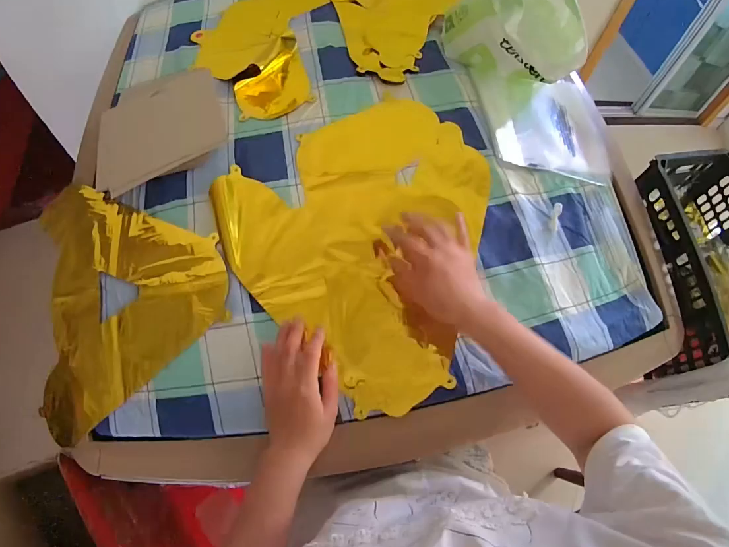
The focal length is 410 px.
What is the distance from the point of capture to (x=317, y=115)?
569mm

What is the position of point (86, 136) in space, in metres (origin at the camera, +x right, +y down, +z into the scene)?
(-0.482, -0.226, 0.548)

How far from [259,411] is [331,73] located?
0.51 metres

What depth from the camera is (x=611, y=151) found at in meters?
0.60

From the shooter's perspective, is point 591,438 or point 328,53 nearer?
point 591,438

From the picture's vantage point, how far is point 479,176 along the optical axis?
54.8cm

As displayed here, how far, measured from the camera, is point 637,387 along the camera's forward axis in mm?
702

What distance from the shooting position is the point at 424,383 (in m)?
0.45

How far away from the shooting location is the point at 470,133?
0.57 meters

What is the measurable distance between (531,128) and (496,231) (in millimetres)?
203

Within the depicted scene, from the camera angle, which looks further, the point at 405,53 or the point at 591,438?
the point at 405,53

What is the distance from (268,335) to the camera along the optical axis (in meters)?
0.47

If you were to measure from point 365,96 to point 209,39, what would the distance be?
34.0 cm

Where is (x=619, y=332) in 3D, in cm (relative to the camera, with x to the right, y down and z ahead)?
(35.3, 8.7, 48.1)

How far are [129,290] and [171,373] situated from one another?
4.97 inches

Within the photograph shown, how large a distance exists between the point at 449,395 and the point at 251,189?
36.2 centimetres

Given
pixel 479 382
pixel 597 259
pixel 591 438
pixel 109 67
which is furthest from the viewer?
pixel 109 67

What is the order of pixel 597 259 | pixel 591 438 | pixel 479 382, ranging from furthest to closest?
pixel 597 259
pixel 479 382
pixel 591 438

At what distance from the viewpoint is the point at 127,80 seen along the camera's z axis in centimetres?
59.5

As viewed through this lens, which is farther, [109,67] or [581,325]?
[109,67]

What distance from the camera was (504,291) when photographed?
49.8 cm

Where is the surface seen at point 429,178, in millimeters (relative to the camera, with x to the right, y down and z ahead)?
(89, -131, 543)

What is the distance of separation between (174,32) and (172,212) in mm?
431
